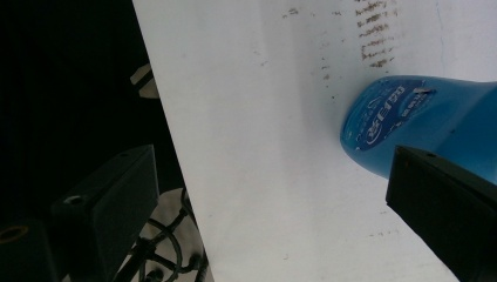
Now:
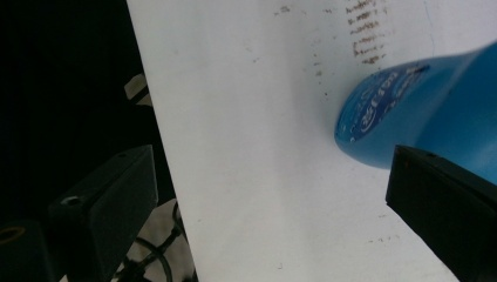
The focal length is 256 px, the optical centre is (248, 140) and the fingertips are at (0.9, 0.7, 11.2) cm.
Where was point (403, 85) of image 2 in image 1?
[409, 105]
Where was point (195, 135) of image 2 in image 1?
[204, 136]
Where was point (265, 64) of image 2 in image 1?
[273, 67]
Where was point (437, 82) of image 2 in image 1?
[444, 112]
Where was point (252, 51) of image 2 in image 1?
[260, 54]
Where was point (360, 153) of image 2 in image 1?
[366, 162]
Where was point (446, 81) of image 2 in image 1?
[452, 113]
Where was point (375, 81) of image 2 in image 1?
[382, 90]
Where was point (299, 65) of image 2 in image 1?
[307, 68]
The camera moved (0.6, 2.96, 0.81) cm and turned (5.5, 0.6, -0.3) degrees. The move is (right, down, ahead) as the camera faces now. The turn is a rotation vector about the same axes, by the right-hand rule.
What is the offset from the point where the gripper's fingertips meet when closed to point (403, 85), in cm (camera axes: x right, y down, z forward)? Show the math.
Same point in image 1: (409, 105)
Lens distortion: small
With the camera's turn undone = (409, 105) rotated by (-5.5, -0.6, 0.3) degrees = (404, 131)
Parallax in y = 131 - 85 = 46 px
Pixels from centre = 131 - 140 = -9 px
Depth = (focal length · move down - pixels from centre · move ahead) / parallax = (256 · 2.96 - (-9) · 0.81) / 46 = (757.76 - (-7.29)) / 46 = 765.05 / 46 = 16.6 cm
Right of the camera ≈ 10.2 cm
Down from the camera ≈ -3.6 cm
Offset = (right, down, depth) - fingertips = (10.2, -3.6, 16.6) - (0.9, 0.7, 11.2) = (9.3, -4.3, 5.4) cm
Between the fingers? no
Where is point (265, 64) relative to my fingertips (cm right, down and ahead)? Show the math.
Same point in image 1: (273, 67)
Lens distortion: small
With the camera's turn undone = (273, 67) rotated by (-5.5, -0.6, 0.3) degrees = (270, 93)
Parallax in y = 93 - 64 = 29 px
Pixels from centre = 93 - 140 = -47 px
Depth = (focal length · move down - pixels from centre · move ahead) / parallax = (256 · 2.96 - (-47) · 0.81) / 29 = (757.76 - (-38.07)) / 29 = 795.83 / 29 = 27.4 cm
Right of the camera = (x - centre x) · depth / focal length = (265 - 248) · 27.4 / 256 = 1.8 cm
Down from the camera = (y - centre y) · depth / focal length = (64 - 140) · 27.4 / 256 = -8.1 cm
Offset = (right, down, depth) - fingertips = (1.8, -8.1, 27.4) - (0.9, 0.7, 11.2) = (0.9, -8.8, 16.2) cm
Between the fingers? no
